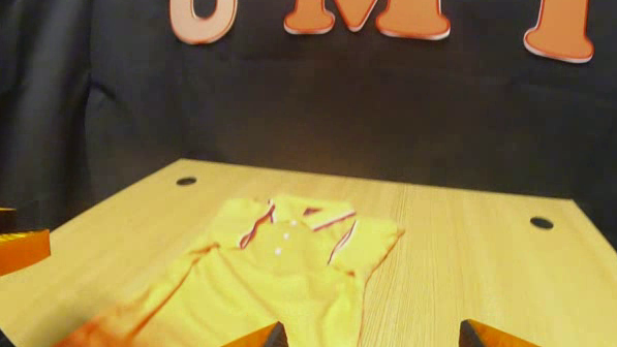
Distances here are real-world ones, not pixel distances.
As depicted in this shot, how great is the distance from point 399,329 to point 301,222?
29.9 cm

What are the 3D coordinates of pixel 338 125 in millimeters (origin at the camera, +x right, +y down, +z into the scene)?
(66, -123, 737)

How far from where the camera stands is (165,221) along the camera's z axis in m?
0.61

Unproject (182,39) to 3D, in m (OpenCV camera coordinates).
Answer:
(-0.347, -0.397, 0.770)

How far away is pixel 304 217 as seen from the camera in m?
0.60

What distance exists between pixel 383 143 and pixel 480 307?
463 mm

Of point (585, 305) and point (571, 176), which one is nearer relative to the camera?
point (585, 305)

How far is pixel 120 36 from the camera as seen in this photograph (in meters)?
0.72

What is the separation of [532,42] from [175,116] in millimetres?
894

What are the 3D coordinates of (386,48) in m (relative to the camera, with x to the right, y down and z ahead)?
(0.148, -0.291, 0.614)

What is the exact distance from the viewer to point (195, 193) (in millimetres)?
734

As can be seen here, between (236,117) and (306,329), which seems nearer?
(306,329)

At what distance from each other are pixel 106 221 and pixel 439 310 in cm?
64.5

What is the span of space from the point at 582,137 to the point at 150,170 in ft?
3.61

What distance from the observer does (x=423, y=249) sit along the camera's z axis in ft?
1.61

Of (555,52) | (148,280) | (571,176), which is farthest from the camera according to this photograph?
(571,176)

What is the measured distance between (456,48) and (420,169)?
0.32 m

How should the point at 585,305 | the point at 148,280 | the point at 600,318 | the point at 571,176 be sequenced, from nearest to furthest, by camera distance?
the point at 600,318, the point at 585,305, the point at 148,280, the point at 571,176

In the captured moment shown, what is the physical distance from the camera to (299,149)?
2.642 ft

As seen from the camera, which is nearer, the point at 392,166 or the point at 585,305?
the point at 585,305

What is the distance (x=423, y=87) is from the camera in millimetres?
624

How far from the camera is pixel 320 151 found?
0.79 meters

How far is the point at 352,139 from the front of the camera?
742 mm
